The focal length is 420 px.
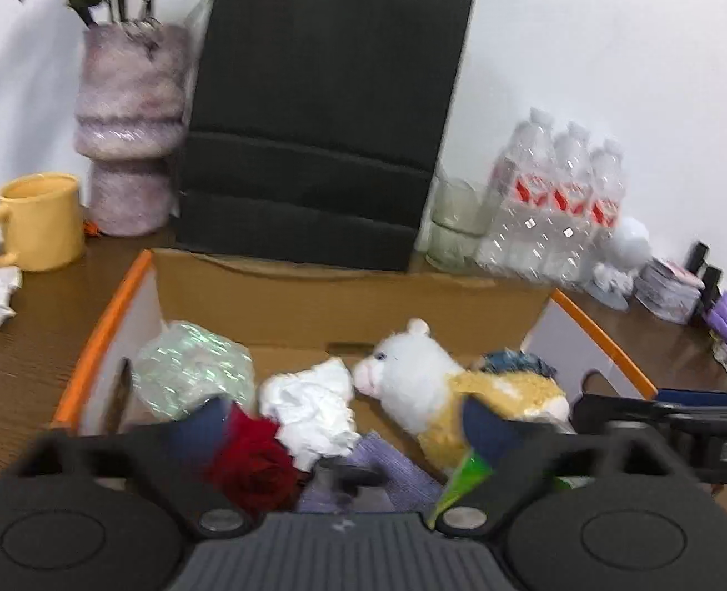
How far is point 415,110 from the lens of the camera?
1.213 feet

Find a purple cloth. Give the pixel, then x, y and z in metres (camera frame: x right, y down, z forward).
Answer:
[402,477], at (0.022, 0.098, 0.209)

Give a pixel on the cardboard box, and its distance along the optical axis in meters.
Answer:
[347,302], 0.300 meters

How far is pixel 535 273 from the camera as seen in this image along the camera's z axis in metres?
0.55

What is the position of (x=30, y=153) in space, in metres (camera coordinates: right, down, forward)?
(-0.492, -0.215, 0.444)

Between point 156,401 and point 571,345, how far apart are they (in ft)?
0.99

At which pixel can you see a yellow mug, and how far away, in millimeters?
(33, 222), 293 millimeters

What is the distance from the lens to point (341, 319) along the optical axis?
30.5cm

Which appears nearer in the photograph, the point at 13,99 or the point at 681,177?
the point at 13,99

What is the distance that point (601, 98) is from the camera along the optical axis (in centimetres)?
47.0

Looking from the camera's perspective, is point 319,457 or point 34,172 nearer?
point 319,457

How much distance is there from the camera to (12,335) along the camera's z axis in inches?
9.33

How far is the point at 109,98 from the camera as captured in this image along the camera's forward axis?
324 millimetres

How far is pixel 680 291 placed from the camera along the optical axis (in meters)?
0.54

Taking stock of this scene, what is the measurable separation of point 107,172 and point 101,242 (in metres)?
0.08

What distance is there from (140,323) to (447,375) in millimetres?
184

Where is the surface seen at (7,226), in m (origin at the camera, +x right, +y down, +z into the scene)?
(-0.337, -0.066, 0.282)

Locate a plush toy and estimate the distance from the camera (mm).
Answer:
[436,391], 224 mm

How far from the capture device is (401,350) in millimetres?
259

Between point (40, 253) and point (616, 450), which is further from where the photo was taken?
point (40, 253)

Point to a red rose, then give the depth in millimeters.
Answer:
[255,466], 160 millimeters

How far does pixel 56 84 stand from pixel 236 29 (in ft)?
1.05
